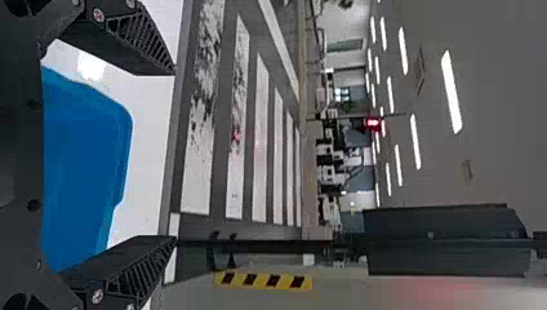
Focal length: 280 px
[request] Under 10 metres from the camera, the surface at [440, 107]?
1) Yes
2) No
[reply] 1) Yes
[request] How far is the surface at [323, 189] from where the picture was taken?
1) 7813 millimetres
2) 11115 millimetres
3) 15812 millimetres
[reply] 1) 7813 millimetres
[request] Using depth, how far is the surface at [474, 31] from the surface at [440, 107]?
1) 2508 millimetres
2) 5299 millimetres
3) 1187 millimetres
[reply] 3) 1187 millimetres
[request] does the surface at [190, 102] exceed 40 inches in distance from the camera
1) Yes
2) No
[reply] 1) Yes
